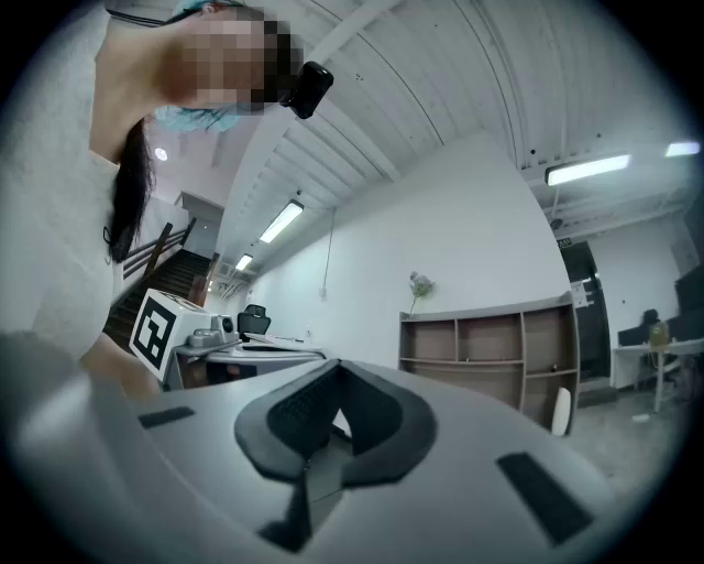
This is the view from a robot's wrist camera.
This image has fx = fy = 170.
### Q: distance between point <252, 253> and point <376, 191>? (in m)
3.13 m.

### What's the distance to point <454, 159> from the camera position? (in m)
1.09 m.

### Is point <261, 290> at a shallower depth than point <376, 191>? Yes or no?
No.

